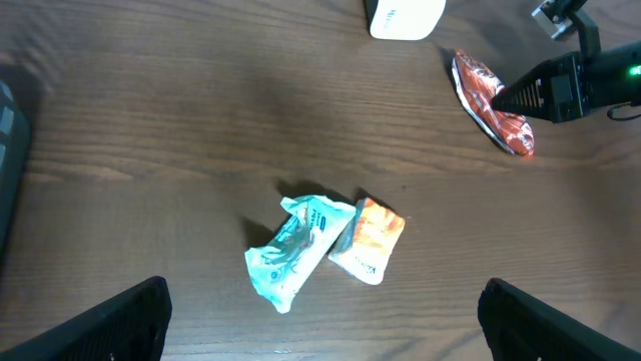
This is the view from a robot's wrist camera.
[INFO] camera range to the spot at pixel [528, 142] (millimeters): 413
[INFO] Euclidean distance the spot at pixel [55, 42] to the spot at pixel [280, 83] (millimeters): 239
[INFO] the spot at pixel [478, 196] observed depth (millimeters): 402
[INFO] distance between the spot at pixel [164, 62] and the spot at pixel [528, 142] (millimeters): 449
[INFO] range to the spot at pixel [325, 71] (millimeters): 401
